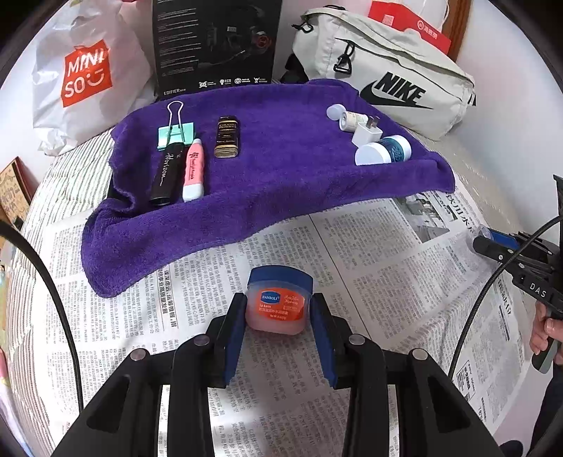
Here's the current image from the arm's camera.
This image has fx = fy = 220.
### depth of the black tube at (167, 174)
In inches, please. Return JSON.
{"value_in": 6.3}

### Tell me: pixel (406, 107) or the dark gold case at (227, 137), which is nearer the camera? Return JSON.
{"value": "dark gold case at (227, 137)"}

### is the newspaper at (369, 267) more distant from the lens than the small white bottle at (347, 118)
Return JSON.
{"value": false}

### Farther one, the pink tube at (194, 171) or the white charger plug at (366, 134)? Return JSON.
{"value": "white charger plug"}

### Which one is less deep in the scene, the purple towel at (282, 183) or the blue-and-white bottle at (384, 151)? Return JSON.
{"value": "purple towel"}

